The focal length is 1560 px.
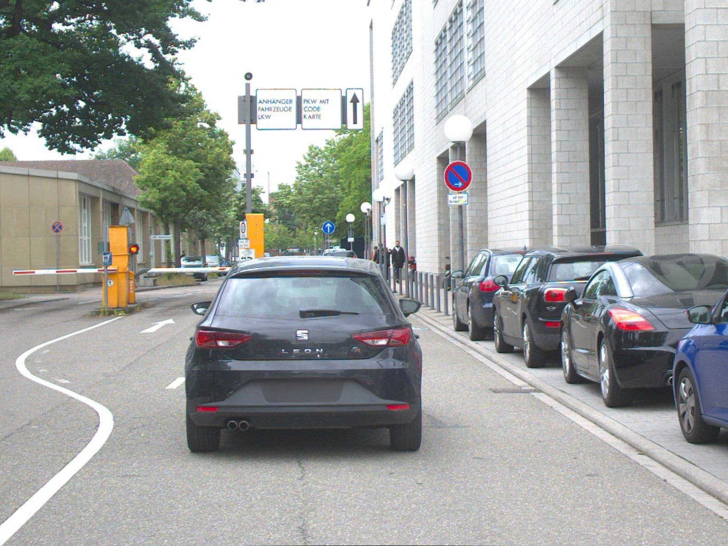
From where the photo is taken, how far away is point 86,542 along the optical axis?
8.09 meters

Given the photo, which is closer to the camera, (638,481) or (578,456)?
(638,481)

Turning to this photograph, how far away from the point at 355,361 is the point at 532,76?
2517cm

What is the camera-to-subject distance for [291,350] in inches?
415

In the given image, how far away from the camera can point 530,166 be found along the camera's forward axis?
35282 millimetres

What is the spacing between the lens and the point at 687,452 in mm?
11351

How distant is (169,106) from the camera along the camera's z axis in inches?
1991

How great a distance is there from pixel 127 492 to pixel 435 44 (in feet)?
178

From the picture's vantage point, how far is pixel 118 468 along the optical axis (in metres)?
10.8

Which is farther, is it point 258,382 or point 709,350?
point 709,350

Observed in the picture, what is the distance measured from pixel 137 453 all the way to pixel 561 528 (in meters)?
4.07

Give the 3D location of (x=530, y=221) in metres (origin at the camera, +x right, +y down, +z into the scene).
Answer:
(3.80, -1.16, 35.58)

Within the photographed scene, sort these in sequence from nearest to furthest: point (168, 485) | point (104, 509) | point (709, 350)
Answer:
1. point (104, 509)
2. point (168, 485)
3. point (709, 350)

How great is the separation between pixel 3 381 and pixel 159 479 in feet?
27.9

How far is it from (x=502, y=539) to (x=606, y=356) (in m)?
6.94

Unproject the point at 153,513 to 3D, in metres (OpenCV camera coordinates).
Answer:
(-1.21, 1.37, 8.95)

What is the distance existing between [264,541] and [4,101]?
125 ft

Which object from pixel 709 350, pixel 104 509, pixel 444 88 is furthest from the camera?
pixel 444 88

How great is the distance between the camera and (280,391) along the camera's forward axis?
1055 cm

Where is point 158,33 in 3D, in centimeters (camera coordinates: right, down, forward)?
(-709, -822, 5382)

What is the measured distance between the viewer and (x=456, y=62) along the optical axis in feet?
175

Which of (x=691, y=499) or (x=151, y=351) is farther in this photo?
(x=151, y=351)

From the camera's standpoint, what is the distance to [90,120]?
54.7 m
